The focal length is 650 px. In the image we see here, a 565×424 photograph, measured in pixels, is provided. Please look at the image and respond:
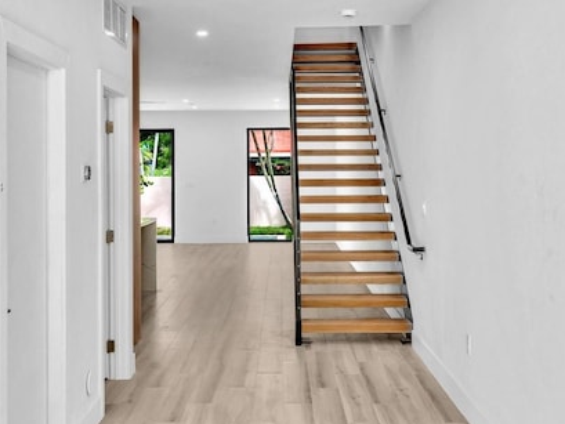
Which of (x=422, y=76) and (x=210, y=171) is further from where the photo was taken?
(x=210, y=171)

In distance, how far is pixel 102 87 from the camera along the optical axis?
381cm

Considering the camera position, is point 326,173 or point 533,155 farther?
point 326,173

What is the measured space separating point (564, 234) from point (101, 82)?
2580 millimetres

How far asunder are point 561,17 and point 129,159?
2.95 metres

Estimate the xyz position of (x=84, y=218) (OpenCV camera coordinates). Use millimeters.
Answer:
(-1056, 36, 3461)

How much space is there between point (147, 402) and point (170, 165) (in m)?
9.24

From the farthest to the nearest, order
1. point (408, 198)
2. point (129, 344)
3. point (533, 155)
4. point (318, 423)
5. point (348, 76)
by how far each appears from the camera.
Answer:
point (348, 76), point (408, 198), point (129, 344), point (318, 423), point (533, 155)

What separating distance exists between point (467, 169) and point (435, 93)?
955 millimetres

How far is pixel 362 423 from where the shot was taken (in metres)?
3.82

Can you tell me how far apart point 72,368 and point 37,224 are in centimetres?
80

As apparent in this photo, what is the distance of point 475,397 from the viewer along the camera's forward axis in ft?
12.3

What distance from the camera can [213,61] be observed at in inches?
275

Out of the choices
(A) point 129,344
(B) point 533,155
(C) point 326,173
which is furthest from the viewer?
(C) point 326,173

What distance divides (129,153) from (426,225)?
2.26 meters

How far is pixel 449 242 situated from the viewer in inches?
168

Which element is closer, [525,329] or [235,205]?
[525,329]

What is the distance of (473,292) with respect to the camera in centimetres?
375

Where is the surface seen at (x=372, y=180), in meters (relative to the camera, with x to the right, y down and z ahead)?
(0.91, -0.33, 6.67)

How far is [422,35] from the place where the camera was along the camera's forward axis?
491 centimetres

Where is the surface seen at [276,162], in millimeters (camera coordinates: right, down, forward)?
(-113, -998, 13012)

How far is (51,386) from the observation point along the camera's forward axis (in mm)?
3154

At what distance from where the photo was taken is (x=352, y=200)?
21.3 ft
